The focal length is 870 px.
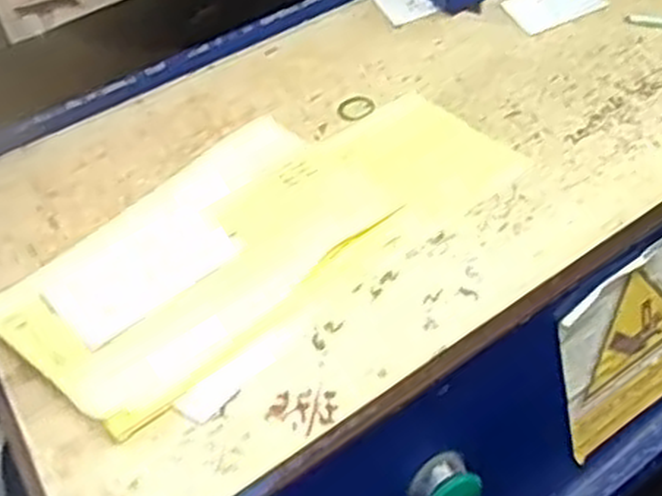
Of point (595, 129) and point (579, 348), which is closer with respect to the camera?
point (579, 348)

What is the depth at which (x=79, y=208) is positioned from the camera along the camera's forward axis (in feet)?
2.29

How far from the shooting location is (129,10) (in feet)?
6.84

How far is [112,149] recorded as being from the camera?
745 mm

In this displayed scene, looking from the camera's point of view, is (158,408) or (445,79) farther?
(445,79)

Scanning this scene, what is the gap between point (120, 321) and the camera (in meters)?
0.58

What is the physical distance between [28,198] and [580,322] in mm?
429

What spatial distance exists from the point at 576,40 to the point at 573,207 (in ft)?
0.68

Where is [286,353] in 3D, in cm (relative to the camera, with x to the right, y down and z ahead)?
(-2.3, 6.1, 54.1)

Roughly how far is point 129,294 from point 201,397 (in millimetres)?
99

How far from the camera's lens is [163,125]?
754mm

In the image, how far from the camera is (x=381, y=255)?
575mm

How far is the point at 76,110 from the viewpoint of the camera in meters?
0.79

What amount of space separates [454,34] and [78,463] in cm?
44.8

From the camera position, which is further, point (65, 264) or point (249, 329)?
point (65, 264)

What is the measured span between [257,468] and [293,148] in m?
0.26

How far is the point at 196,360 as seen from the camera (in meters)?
0.55

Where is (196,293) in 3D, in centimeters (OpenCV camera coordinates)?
(-7.8, 2.7, 58.4)

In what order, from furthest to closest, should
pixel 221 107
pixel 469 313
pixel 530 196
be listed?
pixel 221 107, pixel 530 196, pixel 469 313

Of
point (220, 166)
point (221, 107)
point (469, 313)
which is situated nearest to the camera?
point (469, 313)

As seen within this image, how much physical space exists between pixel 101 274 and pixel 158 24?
1.59m

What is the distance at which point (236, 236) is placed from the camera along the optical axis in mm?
612

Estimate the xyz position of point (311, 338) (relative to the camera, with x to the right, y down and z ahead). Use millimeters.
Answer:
(-9, 53, 544)
